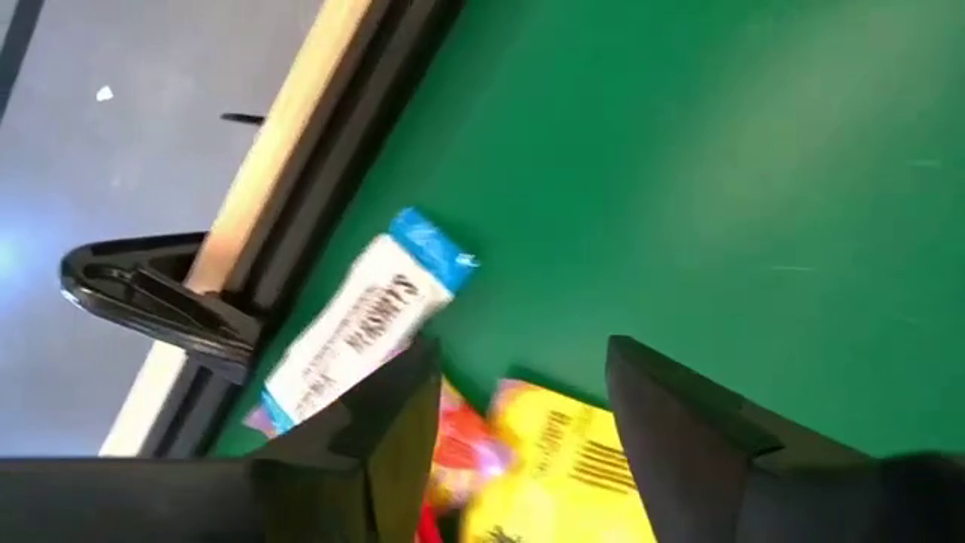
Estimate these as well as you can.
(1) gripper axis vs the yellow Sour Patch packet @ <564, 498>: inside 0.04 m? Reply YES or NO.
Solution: NO
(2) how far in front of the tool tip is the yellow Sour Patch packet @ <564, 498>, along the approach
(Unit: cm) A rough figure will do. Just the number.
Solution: 3
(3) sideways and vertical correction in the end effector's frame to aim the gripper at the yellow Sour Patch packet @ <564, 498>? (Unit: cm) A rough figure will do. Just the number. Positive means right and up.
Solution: (2, -7)
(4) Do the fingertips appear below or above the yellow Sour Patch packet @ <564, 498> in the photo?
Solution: above
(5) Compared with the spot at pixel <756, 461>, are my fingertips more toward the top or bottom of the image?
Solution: top
